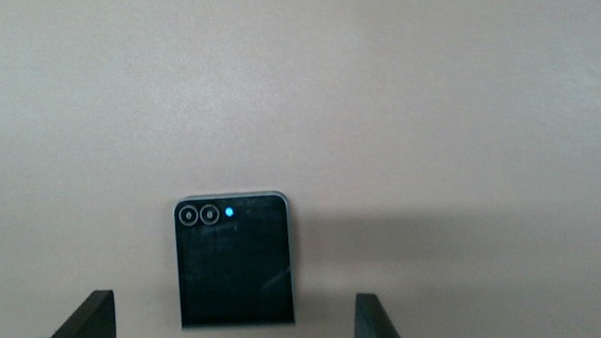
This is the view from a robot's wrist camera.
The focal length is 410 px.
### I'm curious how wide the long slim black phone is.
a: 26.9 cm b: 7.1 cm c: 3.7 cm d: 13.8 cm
b

